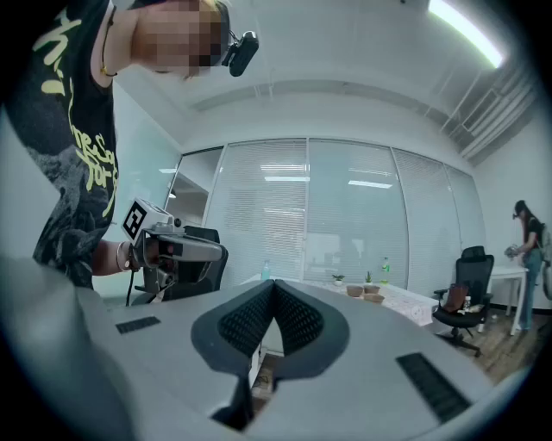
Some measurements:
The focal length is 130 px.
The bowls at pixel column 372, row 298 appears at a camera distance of 551 mm.
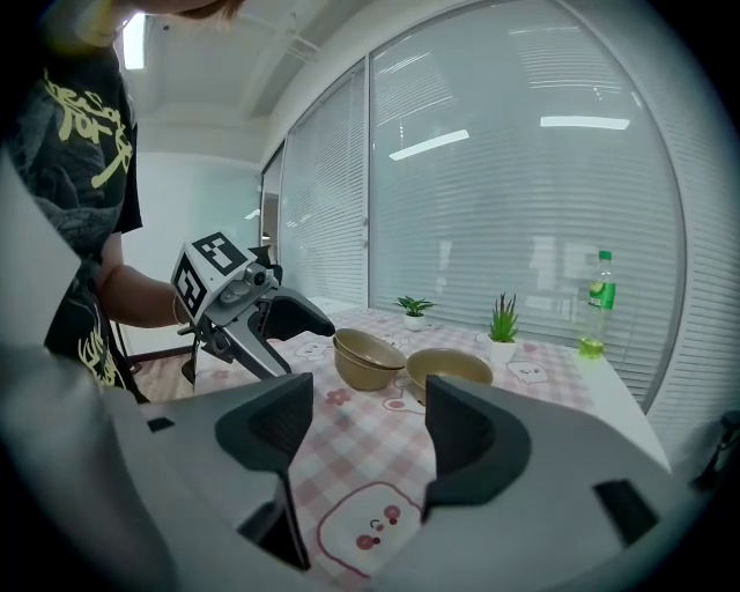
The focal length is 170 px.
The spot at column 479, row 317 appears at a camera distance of 496 mm.
